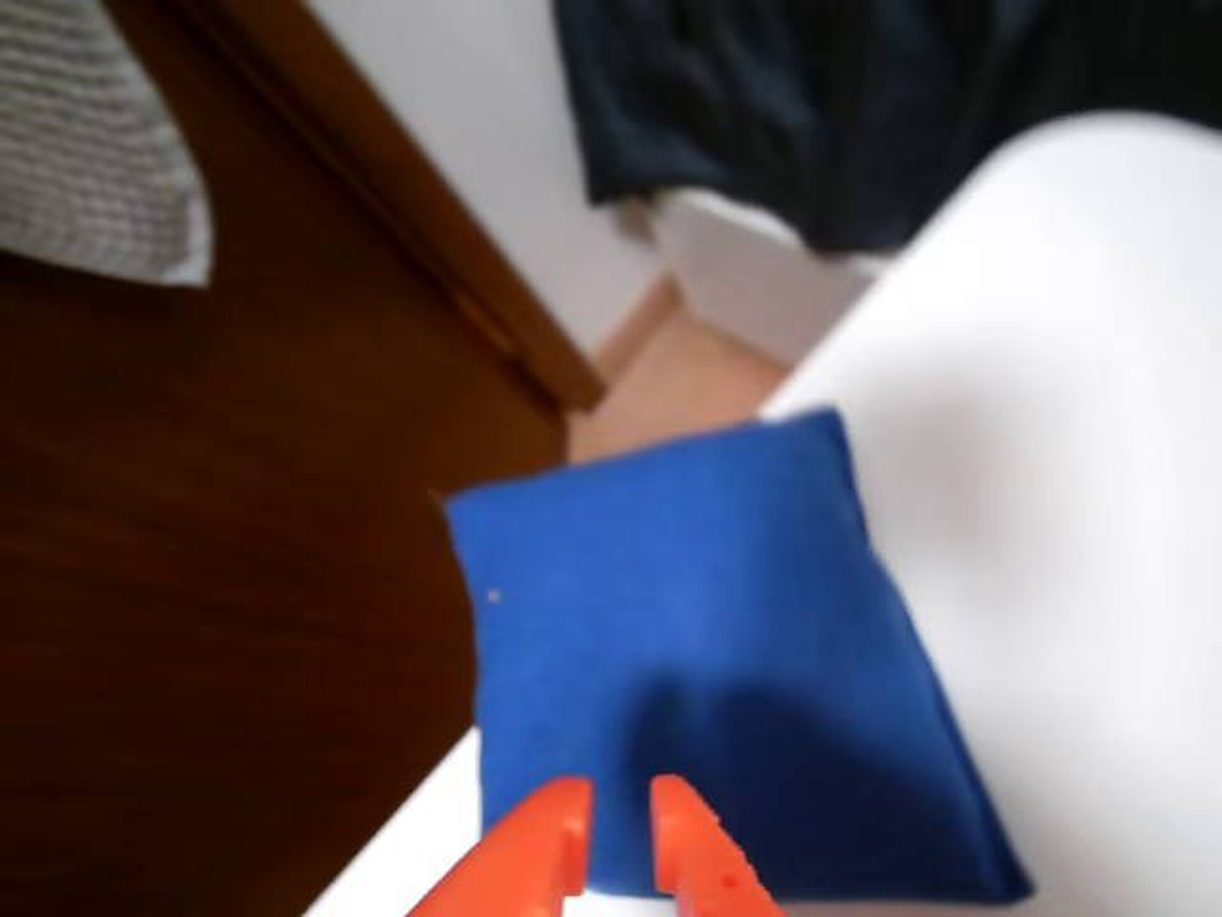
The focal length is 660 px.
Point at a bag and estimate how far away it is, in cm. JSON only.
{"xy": [707, 650], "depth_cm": 13.6}
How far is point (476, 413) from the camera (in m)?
0.690
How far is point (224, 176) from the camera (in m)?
0.448
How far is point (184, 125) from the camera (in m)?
0.425
